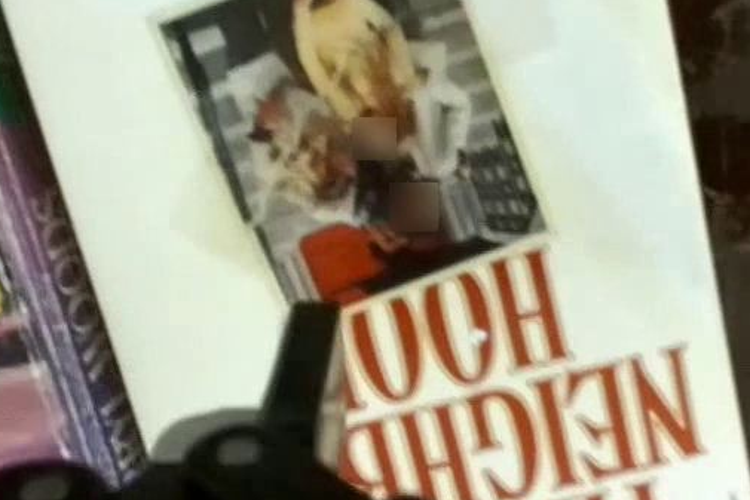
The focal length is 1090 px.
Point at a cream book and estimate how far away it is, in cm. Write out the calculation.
Pixel: (348, 63)
Opposite edges: (104, 310), (698, 191)
Span in pixels = √((698 - 104)² + (310 - 191)²) = 606 px
True span ≈ 11.5 cm
Depth = focal length · true span / span in pixels = 1090 · 11.5 / 606 = 20.7 cm
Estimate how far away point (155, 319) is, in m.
0.205
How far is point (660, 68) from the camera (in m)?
0.203
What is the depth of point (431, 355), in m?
0.214
